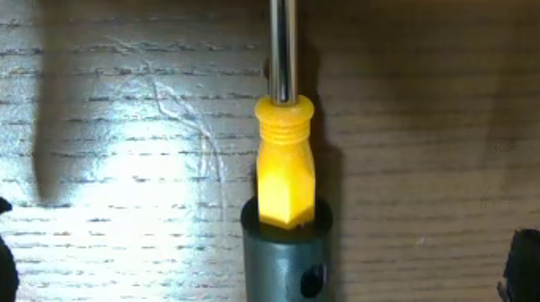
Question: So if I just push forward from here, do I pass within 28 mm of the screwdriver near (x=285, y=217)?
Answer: Yes.

